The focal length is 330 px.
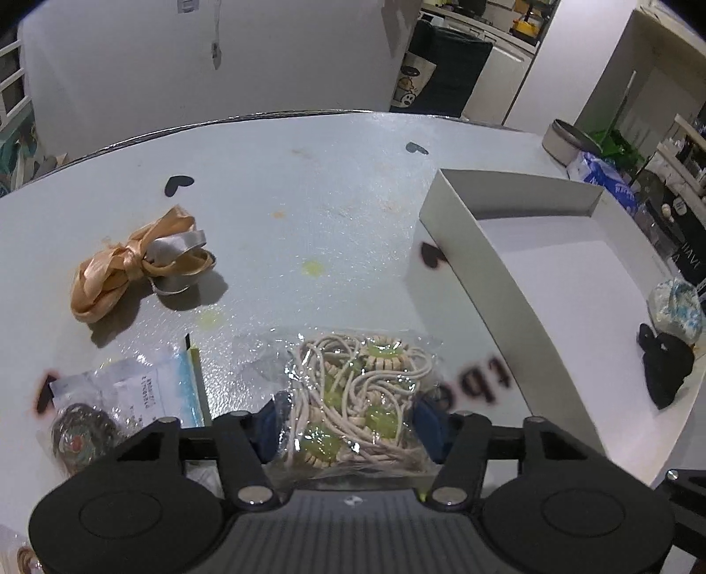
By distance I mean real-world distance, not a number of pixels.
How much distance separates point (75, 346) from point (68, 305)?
0.118 feet

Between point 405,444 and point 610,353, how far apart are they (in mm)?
238

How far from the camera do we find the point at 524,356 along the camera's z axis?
18.9cm

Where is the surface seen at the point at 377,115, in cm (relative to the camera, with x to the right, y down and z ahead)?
(3.3, -26.7, 36.9)

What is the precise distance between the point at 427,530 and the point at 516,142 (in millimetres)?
571

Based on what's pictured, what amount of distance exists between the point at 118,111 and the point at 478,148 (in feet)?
2.98

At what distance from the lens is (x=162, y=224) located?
0.16 m

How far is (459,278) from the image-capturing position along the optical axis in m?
0.24

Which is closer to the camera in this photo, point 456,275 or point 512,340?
point 512,340

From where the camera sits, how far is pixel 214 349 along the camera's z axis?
17.6cm

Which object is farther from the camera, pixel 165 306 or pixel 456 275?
pixel 456 275

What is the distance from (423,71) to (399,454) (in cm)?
124.2

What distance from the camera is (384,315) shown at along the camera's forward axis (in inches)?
8.25

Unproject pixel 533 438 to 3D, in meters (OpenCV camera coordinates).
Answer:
(0.051, 0.033, 0.077)

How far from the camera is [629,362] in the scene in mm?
234

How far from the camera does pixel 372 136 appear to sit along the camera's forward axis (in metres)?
0.33

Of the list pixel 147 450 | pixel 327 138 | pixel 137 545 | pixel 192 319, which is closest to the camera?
pixel 137 545

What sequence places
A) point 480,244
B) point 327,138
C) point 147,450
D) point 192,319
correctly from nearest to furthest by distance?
point 147,450 → point 192,319 → point 480,244 → point 327,138

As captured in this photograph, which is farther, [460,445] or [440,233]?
[440,233]

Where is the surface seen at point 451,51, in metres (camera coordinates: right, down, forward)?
(0.360, -0.969, 0.851)

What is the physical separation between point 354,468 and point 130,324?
0.514 ft

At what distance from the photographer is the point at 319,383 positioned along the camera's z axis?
0.14 meters

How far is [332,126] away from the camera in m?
0.33
